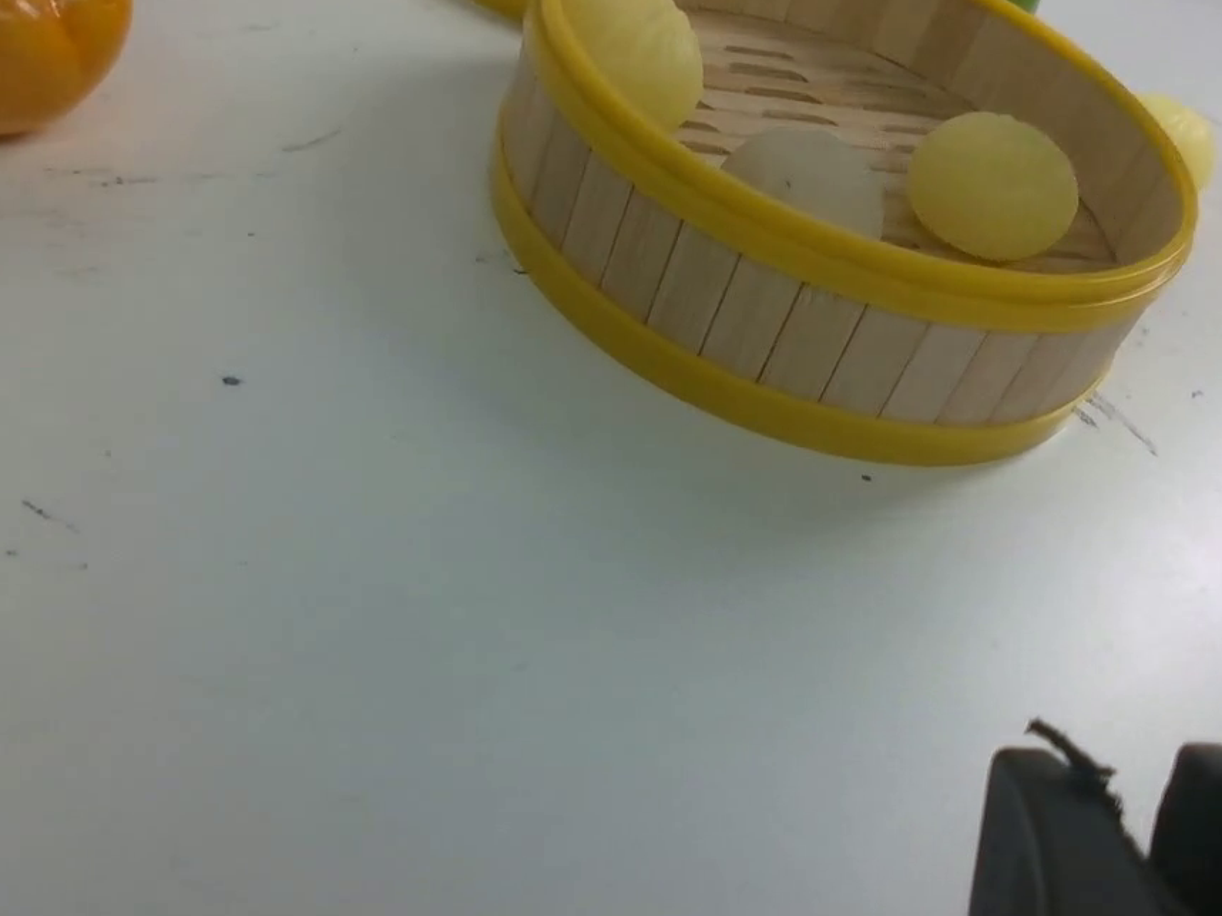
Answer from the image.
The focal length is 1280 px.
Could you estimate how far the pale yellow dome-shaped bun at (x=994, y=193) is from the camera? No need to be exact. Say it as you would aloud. Sixteen inches.
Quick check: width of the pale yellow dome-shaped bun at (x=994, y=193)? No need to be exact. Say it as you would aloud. Two inches.
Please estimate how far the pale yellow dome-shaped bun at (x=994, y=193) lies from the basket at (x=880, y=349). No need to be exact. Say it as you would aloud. Four inches.
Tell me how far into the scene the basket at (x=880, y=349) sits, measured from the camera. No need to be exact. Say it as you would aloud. Fourteen inches.
